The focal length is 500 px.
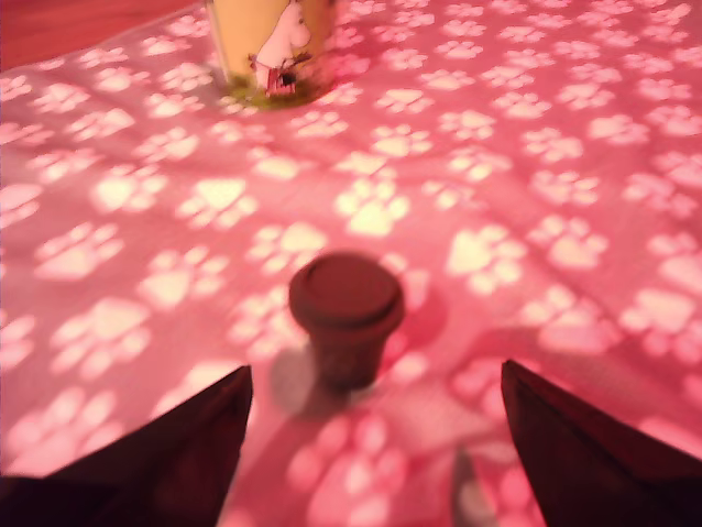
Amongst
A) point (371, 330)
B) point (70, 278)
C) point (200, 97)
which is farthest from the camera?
point (200, 97)

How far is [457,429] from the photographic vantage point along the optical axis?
0.15 metres

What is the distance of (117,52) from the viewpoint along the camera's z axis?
14.03 inches

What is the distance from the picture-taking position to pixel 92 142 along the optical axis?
0.27 meters

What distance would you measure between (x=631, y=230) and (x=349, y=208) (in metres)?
0.13

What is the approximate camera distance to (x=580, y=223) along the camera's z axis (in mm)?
228

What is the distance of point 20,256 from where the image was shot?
8.31 inches

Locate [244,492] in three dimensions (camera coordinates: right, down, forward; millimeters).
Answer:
(-30, 65, 141)

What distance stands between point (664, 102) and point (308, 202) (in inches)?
9.46

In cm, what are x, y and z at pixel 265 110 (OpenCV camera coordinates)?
(-5.2, -9.3, 30.3)

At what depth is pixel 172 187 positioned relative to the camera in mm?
244

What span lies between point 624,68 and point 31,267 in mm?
377

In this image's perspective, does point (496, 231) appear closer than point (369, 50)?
Yes

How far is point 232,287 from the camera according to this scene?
0.20m

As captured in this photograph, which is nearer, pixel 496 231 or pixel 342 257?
pixel 342 257

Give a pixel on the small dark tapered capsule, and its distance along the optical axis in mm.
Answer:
[348, 315], 137 mm

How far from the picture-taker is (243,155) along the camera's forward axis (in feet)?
0.84

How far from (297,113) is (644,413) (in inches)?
9.29
